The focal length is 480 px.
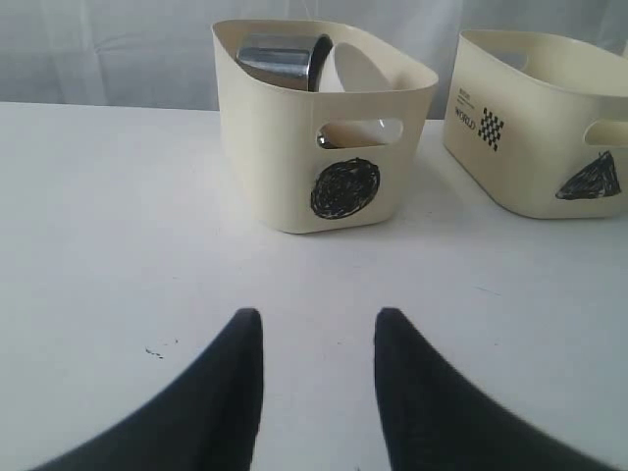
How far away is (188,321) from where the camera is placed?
348 millimetres

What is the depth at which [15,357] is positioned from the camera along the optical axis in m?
0.308

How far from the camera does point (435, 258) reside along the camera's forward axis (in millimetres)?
443

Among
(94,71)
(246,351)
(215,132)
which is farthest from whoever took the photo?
(94,71)

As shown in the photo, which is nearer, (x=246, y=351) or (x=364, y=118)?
(x=246, y=351)

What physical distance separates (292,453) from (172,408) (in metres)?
0.222

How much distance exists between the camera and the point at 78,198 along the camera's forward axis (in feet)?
1.553

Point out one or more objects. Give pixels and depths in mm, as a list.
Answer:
- circle bin (275, 166): 409 mm

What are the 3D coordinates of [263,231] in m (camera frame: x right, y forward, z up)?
(-0.046, 0.455, -0.017)

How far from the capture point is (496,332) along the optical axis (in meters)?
0.369

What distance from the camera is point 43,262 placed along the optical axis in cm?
38.7

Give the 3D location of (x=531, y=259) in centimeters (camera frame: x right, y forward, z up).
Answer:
(20.5, 45.6, -4.3)

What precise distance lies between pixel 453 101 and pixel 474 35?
0.327ft

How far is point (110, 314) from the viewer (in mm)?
346

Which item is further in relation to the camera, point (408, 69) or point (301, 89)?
point (408, 69)

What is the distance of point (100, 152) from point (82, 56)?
230 mm

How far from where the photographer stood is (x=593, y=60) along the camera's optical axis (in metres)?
0.604

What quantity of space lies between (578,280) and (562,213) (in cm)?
10.1
